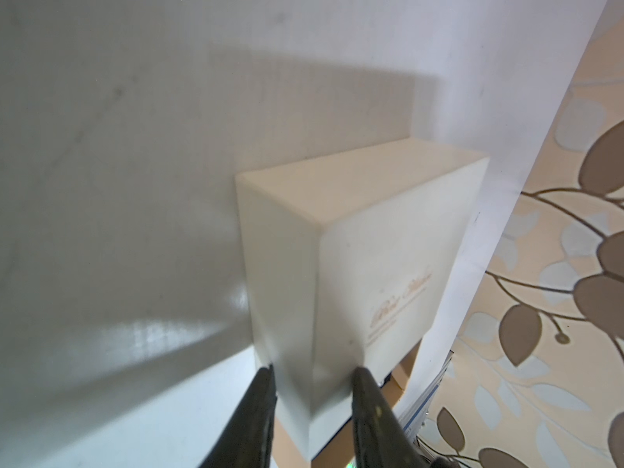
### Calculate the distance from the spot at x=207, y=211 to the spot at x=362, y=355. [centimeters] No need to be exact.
7 centimeters.

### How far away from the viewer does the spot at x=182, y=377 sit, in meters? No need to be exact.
0.09 meters.

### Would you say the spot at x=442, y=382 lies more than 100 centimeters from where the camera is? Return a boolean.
False

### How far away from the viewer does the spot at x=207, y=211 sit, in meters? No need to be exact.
0.07 meters.

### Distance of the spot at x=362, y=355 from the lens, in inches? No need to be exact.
4 inches.

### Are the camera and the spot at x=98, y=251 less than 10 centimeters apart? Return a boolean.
True

